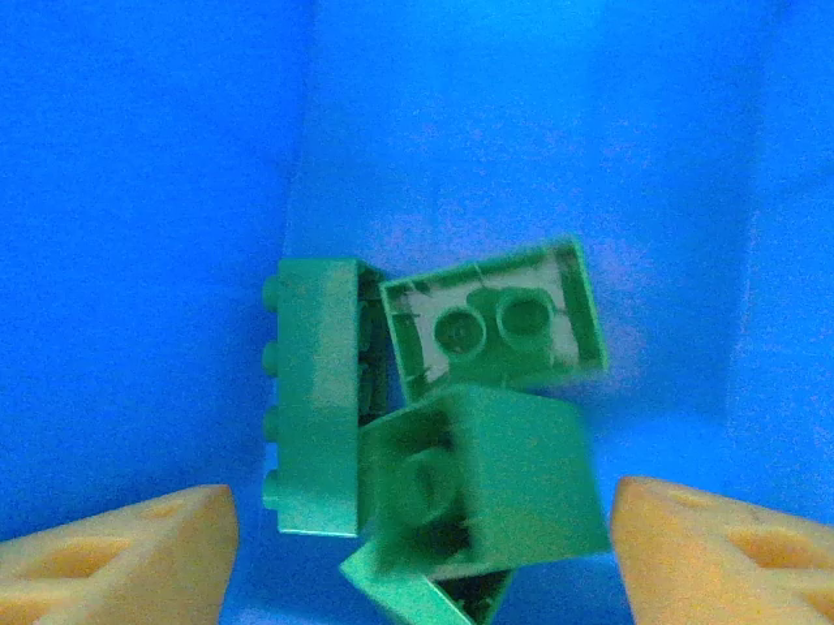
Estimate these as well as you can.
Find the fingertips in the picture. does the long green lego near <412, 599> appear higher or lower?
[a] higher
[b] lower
[b]
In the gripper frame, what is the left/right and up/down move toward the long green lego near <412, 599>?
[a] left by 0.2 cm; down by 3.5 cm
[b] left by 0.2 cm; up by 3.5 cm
[a]
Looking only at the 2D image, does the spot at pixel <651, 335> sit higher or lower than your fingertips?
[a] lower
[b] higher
[b]
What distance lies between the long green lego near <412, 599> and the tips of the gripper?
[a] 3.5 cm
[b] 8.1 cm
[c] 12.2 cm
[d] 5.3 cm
[a]
